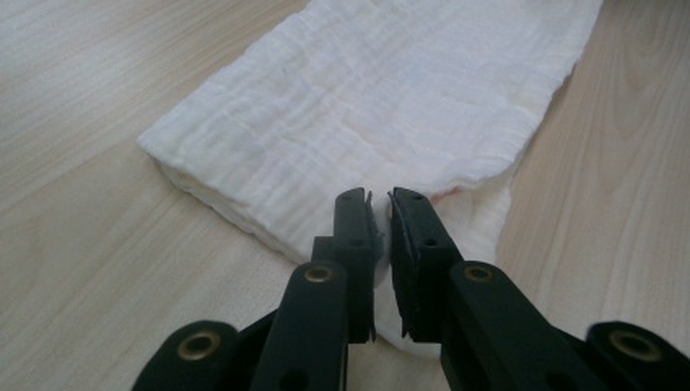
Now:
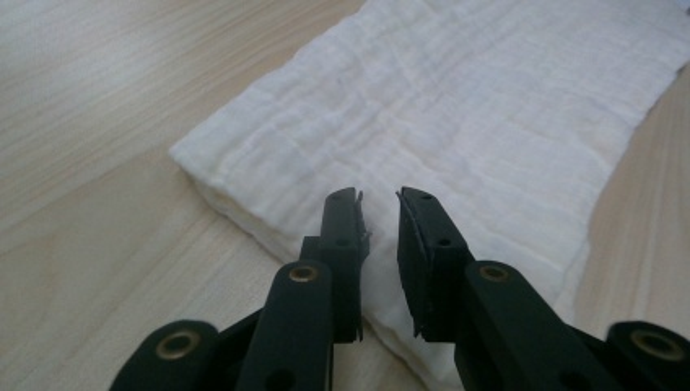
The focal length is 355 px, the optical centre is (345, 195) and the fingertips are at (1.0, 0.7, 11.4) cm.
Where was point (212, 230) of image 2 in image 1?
[177, 205]
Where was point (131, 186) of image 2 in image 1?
[105, 173]
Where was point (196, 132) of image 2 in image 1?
[159, 123]
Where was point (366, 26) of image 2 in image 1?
[310, 21]
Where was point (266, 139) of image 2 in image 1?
[219, 123]
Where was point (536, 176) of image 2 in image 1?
[464, 135]
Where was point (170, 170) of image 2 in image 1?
[139, 157]
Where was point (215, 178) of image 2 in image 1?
[176, 159]
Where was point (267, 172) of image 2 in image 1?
[221, 151]
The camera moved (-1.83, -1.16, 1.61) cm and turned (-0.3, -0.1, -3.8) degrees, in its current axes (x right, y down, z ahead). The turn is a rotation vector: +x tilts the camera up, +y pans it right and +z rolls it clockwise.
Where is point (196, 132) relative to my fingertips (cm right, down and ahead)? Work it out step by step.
Same point in image 1: (159, 123)
Lens distortion: small
Without the rotation = (159, 123) rotated by (0.3, 0.1, 3.8) degrees = (165, 109)
Shift in x = 165 - 196 = -31 px
Pixels from centre = 165 - 345 = -180 px
Depth = (focal length * move right - pixels from centre * move ahead) / shift = (355 * (-1.83) - (-180) * 1.61) / (-31) = (-649.65 - (-289.8)) / (-31) = -359.85 / (-31) = 11.6 cm
Right of the camera = (x - centre x) * depth / focal length = (196 - 345) * 11.6 / 355 = -4.9 cm
Down from the camera = (y - centre y) * depth / focal length = (132 - 195) * 11.6 / 355 = -2.1 cm
From the fingertips = (right, down, depth) - fingertips = (-4.9, -2.1, 11.6) - (1.0, 0.7, 11.4) = (-5.9, -2.8, 0.2) cm
Would the fingertips close on that exact spot? no
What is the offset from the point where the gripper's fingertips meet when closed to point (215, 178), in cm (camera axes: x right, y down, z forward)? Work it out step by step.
Same point in image 1: (176, 159)
Lens distortion: small
Without the rotation = (176, 159) rotated by (0.3, 0.1, 3.8) degrees = (179, 146)
Shift in x = 179 - 215 = -36 px
Pixels from centre = 179 - 345 = -166 px
Depth = (focal length * move right - pixels from centre * move ahead) / shift = (355 * (-1.83) - (-166) * 1.61) / (-36) = (-649.65 - (-267.26)) / (-36) = -382.39 / (-36) = 10.6 cm
Right of the camera = (x - centre x) * depth / focal length = (215 - 345) * 10.6 / 355 = -3.9 cm
Down from the camera = (y - centre y) * depth / focal length = (178 - 195) * 10.6 / 355 = -0.5 cm
From the fingertips = (right, down, depth) - fingertips = (-3.9, -0.5, 10.6) - (1.0, 0.7, 11.4) = (-4.9, -1.2, -0.8) cm
Would the fingertips close on that exact spot? maybe
